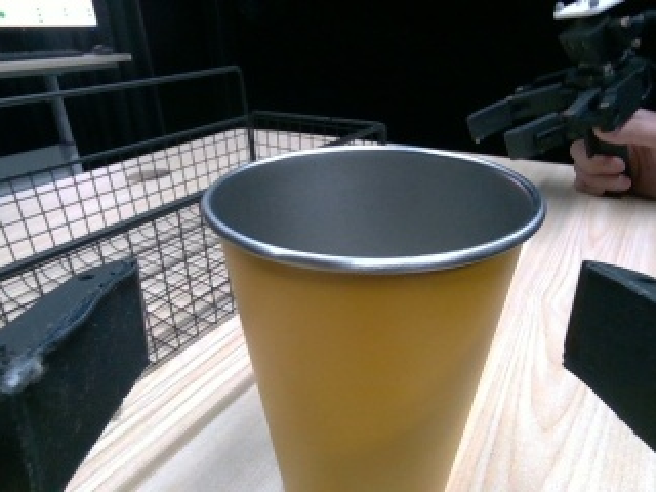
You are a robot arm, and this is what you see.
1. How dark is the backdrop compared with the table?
Much darker, almost black.
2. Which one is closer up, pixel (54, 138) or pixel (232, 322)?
Pixel (232, 322) is in front.
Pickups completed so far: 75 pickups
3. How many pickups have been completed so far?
75 pickups.
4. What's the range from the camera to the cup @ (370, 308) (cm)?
It's roughly 9.0 centimeters from the lens.
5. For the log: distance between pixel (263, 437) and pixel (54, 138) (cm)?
Close to 227.0 centimeters.
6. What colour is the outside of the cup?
The outside of the cup is a mustard yellow.
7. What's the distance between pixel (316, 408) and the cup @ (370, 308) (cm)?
Looks like 3.7 centimeters.
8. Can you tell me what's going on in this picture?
A yellow metal-rimmed cup stands on a light wooden table between two dark gripper fingers, with a black wire basket behind it and a hand holding another black gripper device at the right.
